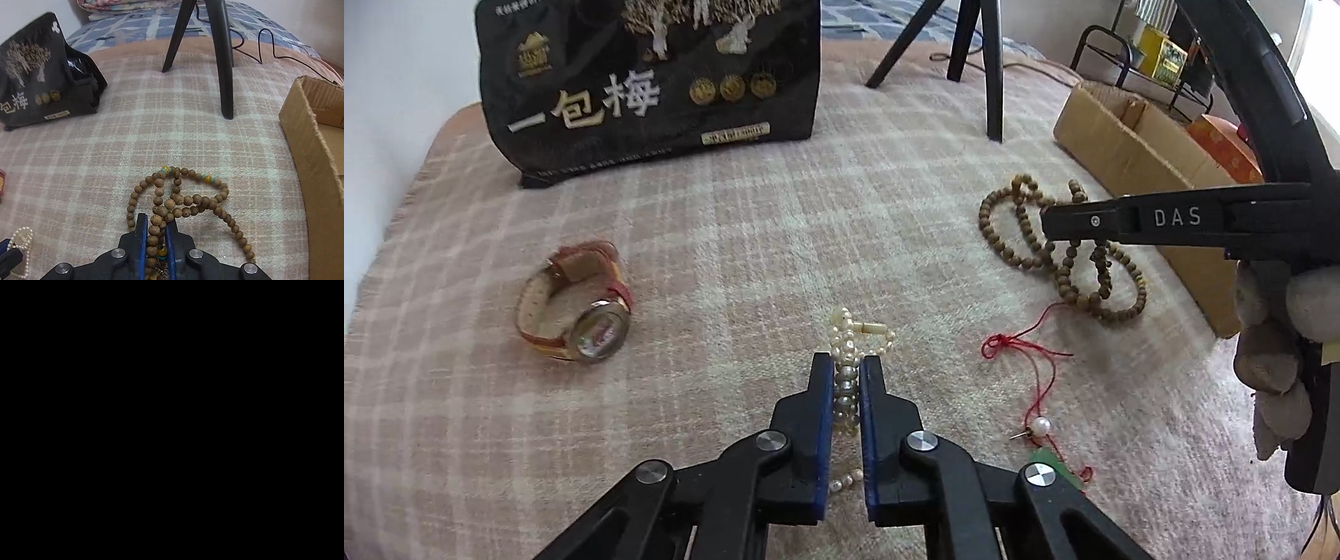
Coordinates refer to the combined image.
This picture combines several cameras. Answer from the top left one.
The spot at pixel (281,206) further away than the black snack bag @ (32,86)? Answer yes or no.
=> No.
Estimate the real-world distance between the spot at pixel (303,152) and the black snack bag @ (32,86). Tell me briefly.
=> From the spot at pixel (303,152) to the black snack bag @ (32,86) it is 0.321 meters.
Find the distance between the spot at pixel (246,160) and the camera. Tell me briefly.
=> The spot at pixel (246,160) is at a depth of 0.162 meters.
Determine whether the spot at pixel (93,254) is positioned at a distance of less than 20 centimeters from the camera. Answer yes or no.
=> Yes.
